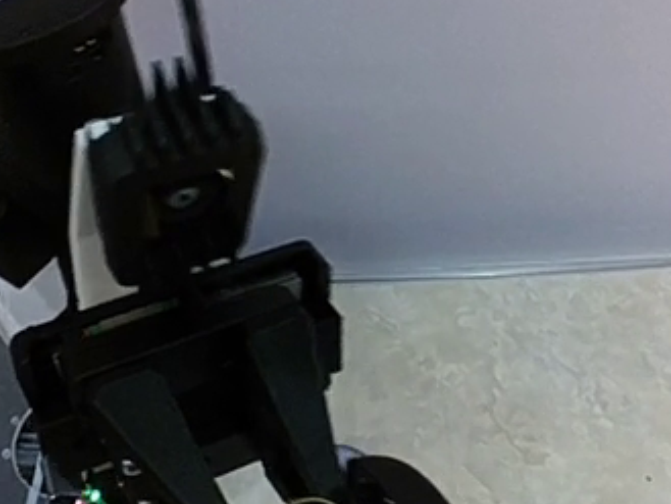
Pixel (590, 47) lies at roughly 50.8 cm from the camera.
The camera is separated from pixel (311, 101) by 54.7 cm.
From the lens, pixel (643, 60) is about 51.1 cm away.
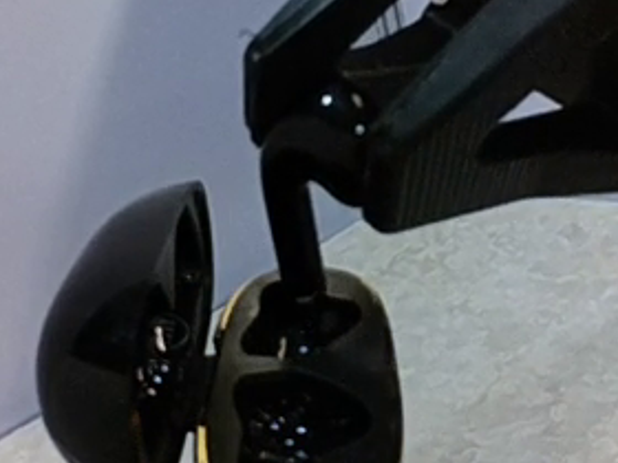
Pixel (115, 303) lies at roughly 8.3 cm from the camera.
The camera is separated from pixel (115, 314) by 8.2 cm.
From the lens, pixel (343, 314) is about 10.3 cm away.
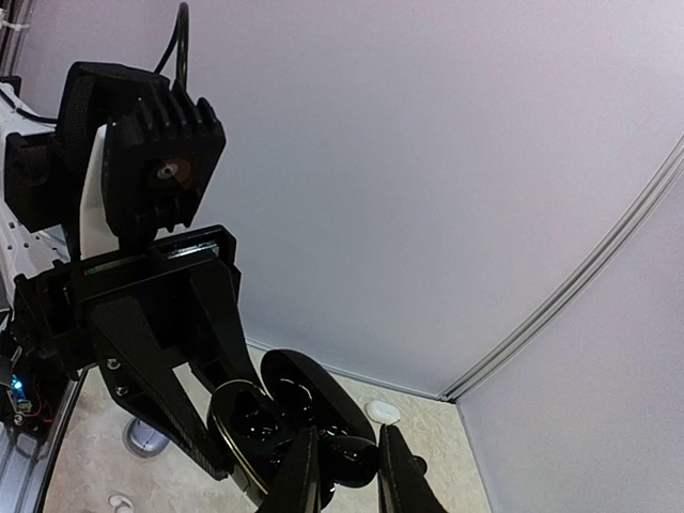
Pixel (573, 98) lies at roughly 44.5 cm from the camera.
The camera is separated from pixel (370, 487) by 46.6 cm.
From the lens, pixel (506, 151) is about 48.8 cm away.
